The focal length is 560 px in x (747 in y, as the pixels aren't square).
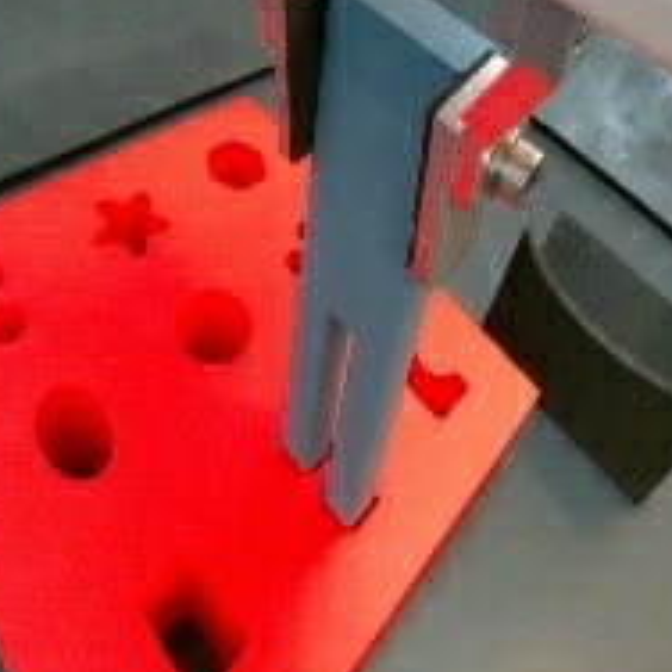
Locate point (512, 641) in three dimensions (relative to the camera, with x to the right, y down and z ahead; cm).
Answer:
(8.2, 10.6, 26.3)

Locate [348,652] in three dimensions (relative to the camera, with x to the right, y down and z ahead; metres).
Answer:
(0.004, 0.082, 0.198)

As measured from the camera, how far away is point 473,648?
257mm

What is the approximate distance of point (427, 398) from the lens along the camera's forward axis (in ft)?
0.919

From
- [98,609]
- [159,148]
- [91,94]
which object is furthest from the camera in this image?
[91,94]

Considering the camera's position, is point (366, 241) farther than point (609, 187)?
No

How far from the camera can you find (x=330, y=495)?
21.8cm

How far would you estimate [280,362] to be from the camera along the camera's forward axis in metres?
0.254

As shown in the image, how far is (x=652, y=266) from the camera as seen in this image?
44.2 centimetres

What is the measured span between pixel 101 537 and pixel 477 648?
167 millimetres

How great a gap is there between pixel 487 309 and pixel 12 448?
28.1 cm

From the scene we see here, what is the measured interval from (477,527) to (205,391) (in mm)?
148

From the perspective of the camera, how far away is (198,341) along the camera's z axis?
0.280 meters

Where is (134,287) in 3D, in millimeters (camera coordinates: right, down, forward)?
(-93, -17, 256)

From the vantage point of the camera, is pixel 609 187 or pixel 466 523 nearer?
pixel 466 523

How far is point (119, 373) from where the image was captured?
0.764ft

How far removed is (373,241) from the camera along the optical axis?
0.149m

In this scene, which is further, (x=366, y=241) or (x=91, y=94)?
(x=91, y=94)

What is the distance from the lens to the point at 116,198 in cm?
28.2

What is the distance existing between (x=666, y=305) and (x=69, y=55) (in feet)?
1.336

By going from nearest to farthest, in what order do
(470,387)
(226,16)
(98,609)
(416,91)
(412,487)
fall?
(416,91)
(98,609)
(412,487)
(470,387)
(226,16)

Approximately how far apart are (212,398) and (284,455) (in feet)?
0.117

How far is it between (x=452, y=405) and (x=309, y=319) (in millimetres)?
119
